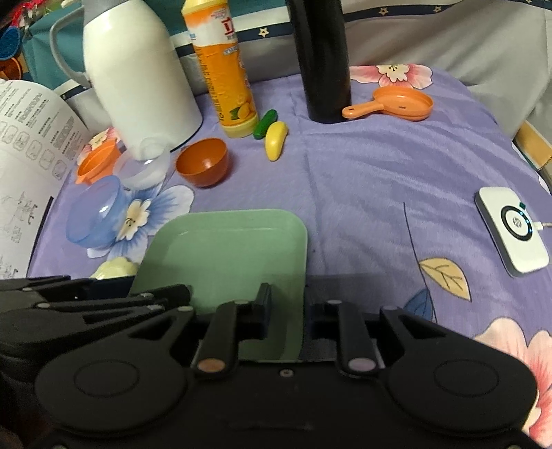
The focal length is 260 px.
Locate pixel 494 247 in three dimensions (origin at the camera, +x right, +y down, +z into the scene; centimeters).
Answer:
(19.3, 1.7, 17.8)

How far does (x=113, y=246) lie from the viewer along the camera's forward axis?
0.876 feet

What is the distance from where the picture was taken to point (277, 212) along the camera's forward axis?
0.194 metres

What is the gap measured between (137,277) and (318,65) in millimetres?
298

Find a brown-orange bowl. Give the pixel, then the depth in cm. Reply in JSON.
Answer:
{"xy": [203, 161], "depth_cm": 29.6}

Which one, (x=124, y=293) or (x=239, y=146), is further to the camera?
(x=239, y=146)

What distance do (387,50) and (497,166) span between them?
0.269 metres

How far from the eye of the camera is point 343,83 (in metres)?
0.285

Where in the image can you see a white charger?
(511, 231)

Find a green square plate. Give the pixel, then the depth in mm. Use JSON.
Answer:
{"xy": [228, 249], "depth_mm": 192}

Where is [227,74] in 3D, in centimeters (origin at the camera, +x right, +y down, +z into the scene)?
(-7.1, -18.6, 26.5)

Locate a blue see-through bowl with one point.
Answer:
[95, 214]

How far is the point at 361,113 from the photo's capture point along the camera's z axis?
303 millimetres

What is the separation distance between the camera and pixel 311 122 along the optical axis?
33.5 centimetres

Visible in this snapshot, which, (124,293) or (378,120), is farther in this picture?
(378,120)

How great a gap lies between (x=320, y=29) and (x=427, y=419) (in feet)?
1.074

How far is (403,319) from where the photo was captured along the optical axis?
7.8 cm

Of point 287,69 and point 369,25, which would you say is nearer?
point 369,25

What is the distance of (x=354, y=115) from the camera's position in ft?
0.993

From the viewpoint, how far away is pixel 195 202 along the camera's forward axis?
28.1cm

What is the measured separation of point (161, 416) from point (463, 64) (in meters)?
0.591

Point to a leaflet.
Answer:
[28, 145]

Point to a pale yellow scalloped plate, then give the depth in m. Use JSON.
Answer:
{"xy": [116, 268], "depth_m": 0.235}
